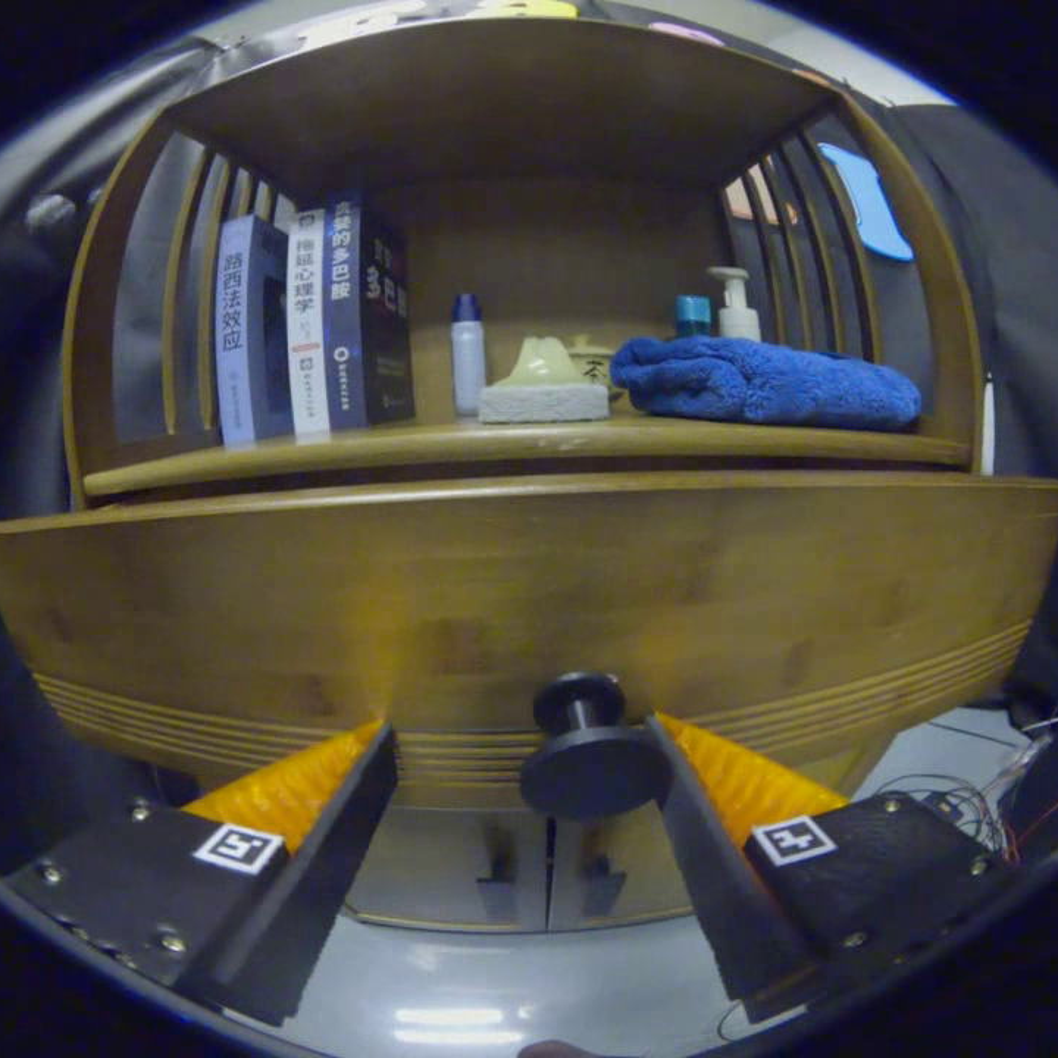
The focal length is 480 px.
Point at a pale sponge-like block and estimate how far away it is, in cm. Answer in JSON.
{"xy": [572, 401], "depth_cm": 23.9}
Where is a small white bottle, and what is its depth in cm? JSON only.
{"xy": [468, 321], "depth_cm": 39.9}
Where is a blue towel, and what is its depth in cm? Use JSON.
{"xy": [735, 379], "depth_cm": 21.4}
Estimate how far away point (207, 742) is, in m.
0.147
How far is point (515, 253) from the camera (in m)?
0.456
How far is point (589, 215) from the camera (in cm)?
43.9
